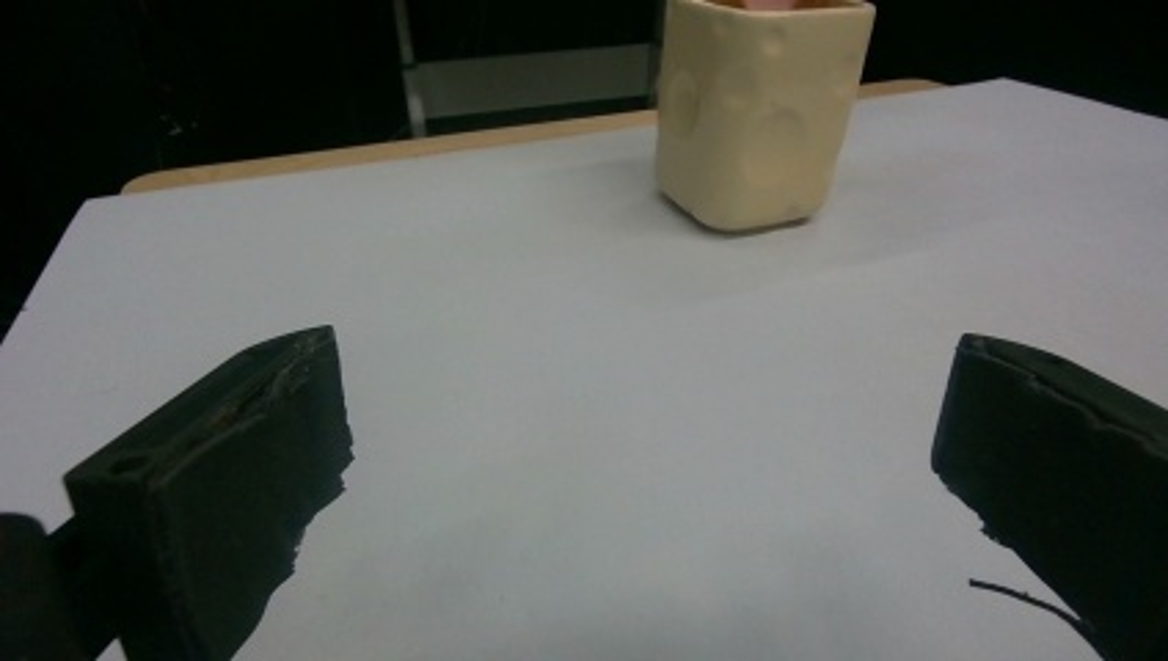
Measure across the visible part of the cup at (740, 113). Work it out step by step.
Actual size ≈ 9.9 cm
Opposite edges: (658, 110), (848, 118)
Apparent size = √((848 - 658)² + (118 - 110)²) = 190 px
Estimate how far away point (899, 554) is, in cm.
17.3
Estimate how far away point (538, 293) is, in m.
0.283
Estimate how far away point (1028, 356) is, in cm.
7.9
